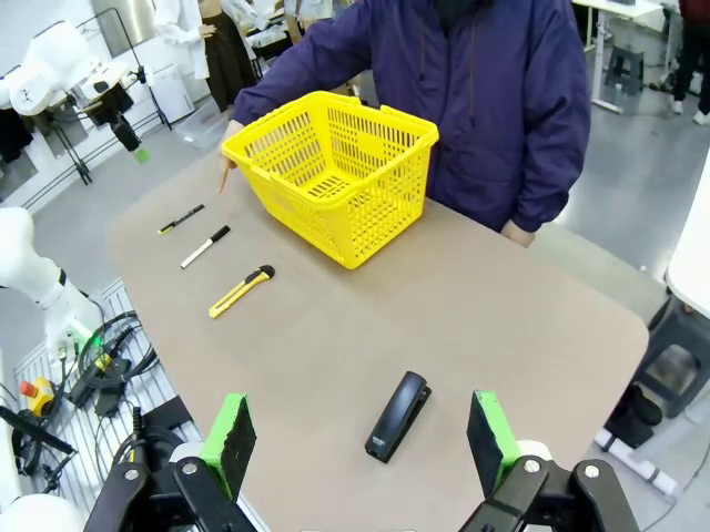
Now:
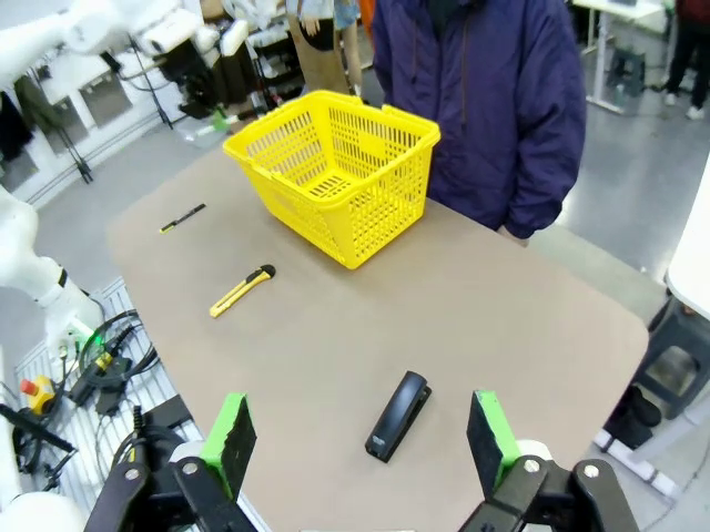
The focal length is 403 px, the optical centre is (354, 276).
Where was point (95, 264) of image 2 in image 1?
[95, 265]
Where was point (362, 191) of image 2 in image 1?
[360, 191]
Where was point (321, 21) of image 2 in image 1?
[319, 21]
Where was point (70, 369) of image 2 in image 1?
[69, 371]
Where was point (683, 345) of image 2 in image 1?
[684, 343]
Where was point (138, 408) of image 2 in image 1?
[137, 409]
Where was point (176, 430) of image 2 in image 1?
[176, 431]
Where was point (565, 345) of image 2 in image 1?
[565, 344]
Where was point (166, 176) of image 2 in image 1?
[166, 177]
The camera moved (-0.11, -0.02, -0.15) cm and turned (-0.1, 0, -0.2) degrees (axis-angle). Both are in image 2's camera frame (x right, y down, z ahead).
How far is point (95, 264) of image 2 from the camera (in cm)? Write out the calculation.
Match in image 1: (95, 265)
Lens distortion: too large to triangulate
Depth ~ 243.9 cm
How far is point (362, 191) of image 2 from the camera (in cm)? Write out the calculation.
Match in image 1: (360, 191)
Lens distortion: small
With the camera's turn undone = (360, 191) rotated by (0.1, 0, 0.2) degrees = (360, 190)
Disparity in x = 360 - 362 = -2 px, too small to triangulate
Depth ~ 56.3 cm
